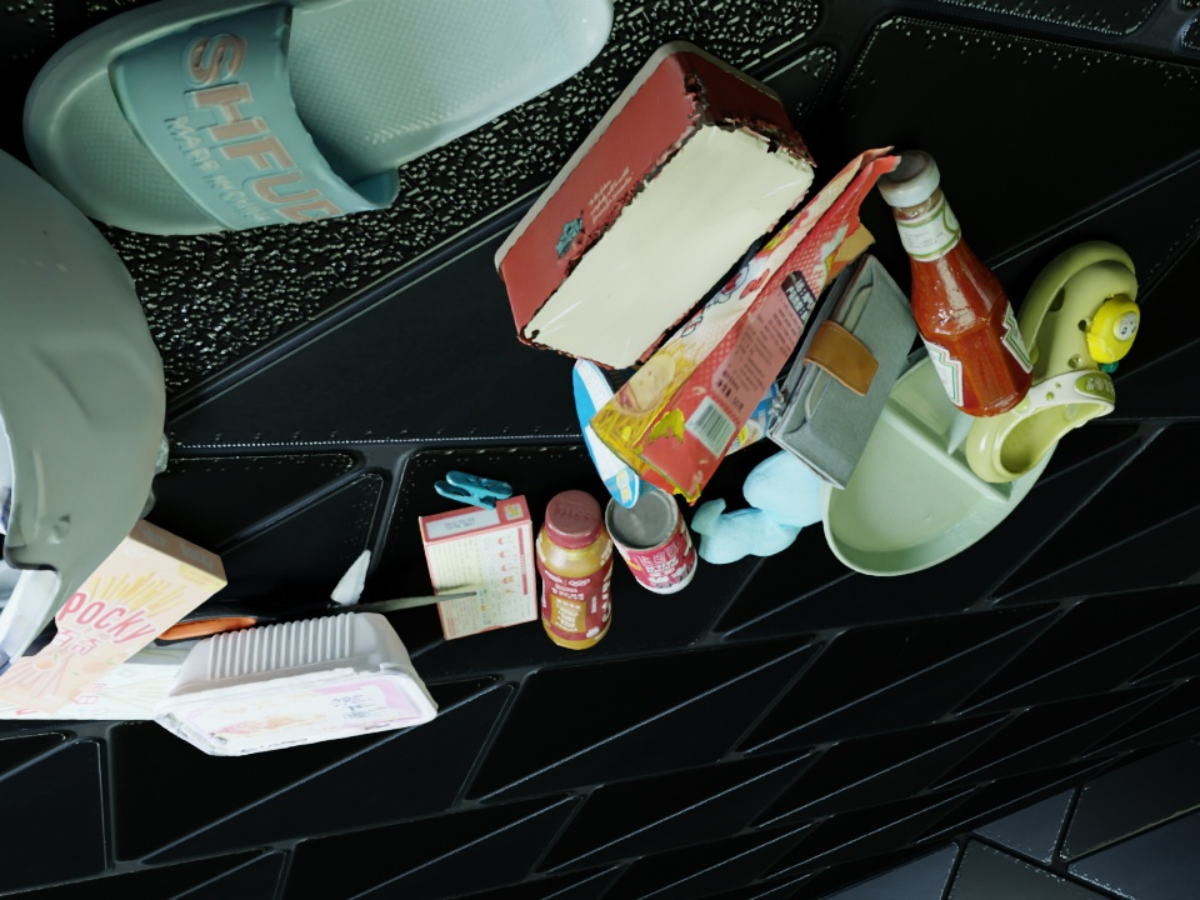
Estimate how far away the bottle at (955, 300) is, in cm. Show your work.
Edges: (901, 153), (1010, 410)
True span: about 17.5 cm
Apparent span = sqrt((1010 - 901)^2 + (410 - 153)^2) = 279 px
Focal length: about 1150 px
Depth = focal length * true span / apparent span = 1150 * 17.5 / 279 = 72.1 cm
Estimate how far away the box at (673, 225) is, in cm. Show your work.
Edges: (760, 83), (547, 349)
True span: about 17.7 cm
Apparent span = sqrt((760 - 547)^2 + (349 - 83)^2) = 341 px
Depth = focal length * true span / apparent span = 1150 * 17.7 / 341 = 59.7 cm
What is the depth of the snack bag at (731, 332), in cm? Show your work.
Edges: (898, 160), (624, 461)
True span: about 22.3 cm
Apparent span = sqrt((898 - 624)^2 + (461 - 160)^2) = 407 px
Depth = focal length * true span / apparent span = 1150 * 22.3 / 407 = 63.0 cm
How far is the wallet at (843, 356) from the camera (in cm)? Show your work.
Edges: (889, 274), (797, 458)
True span: about 13.2 cm
Apparent span = sqrt((889 - 797)^2 + (458 - 274)^2) = 206 px
Depth = focal length * true span / apparent span = 1150 * 13.2 / 206 = 73.7 cm
